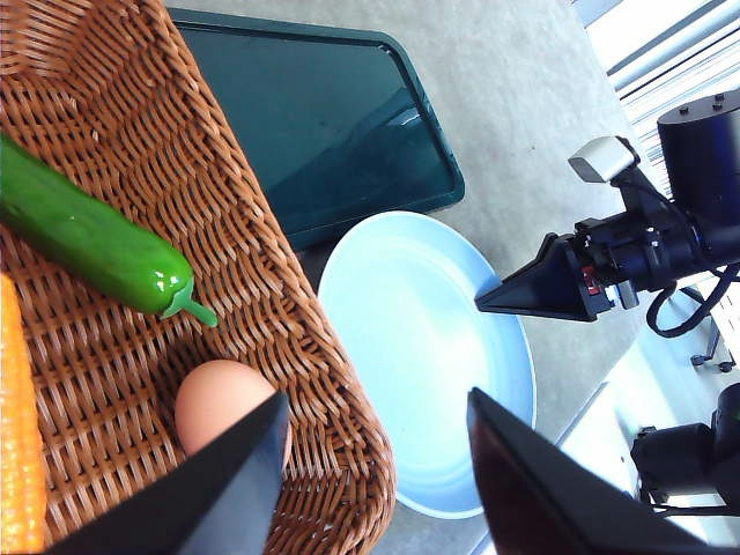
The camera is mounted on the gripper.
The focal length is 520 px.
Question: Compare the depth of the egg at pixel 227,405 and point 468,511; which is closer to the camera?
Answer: It's the egg at pixel 227,405.

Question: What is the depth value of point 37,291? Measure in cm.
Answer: About 22.0 cm.

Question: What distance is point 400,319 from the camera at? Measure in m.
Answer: Maybe 0.373 m.

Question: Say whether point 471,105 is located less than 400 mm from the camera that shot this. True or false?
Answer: false

